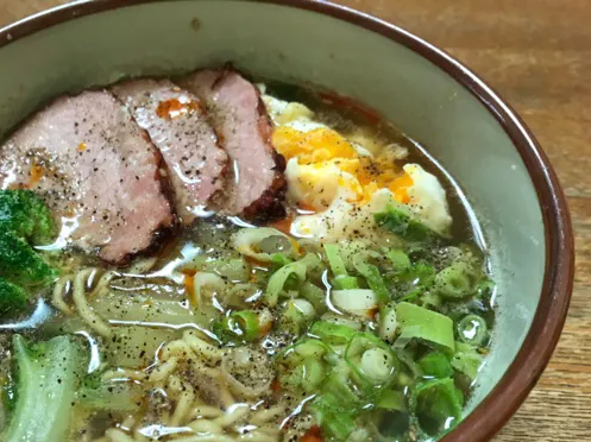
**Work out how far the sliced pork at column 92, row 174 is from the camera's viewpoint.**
32.4 centimeters, roughly.

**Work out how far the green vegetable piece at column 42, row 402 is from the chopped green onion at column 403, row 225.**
Roughly 11.1 centimeters.

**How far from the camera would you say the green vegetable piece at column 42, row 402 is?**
Roughly 27.0 centimeters from the viewpoint.

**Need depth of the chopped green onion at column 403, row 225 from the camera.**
I'd say 31.1 centimeters.

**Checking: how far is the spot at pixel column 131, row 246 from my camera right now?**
Maybe 30.7 centimeters.

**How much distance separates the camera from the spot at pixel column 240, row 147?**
The depth is 33.2 centimeters.

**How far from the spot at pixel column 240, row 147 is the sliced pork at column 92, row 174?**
That's roughly 4.5 centimeters.

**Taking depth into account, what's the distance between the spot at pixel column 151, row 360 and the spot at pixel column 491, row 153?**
Roughly 10.8 centimeters in a straight line.

